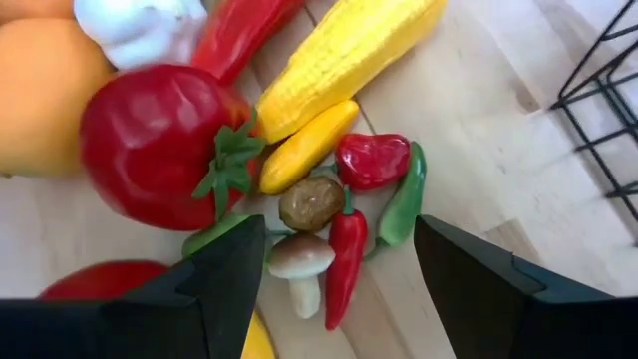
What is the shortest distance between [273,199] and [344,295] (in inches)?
2.24

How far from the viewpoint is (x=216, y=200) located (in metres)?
0.127

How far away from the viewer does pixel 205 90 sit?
0.118 metres

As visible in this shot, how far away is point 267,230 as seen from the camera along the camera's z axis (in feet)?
0.519

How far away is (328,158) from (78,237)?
134 mm

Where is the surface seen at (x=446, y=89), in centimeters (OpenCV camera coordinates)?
(6.9, -4.7, 17.5)

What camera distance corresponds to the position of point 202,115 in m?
0.114

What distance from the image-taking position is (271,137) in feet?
0.501

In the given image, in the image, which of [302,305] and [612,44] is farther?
[612,44]

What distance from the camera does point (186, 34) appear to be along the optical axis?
0.161m

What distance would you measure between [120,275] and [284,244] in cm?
6.3

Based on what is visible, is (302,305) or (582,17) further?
(582,17)

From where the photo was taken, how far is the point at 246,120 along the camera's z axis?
13.3cm

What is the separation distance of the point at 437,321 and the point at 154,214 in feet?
0.421

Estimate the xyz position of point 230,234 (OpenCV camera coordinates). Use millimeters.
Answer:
(-24, 16, 88)

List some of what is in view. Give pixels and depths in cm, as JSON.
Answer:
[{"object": "red chilli", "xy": [343, 253], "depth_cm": 14.3}, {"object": "mushroom", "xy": [298, 264], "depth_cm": 13.2}]

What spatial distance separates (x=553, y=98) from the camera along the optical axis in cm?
17.1

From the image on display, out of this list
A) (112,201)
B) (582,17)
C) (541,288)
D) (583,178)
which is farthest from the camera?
(582,17)
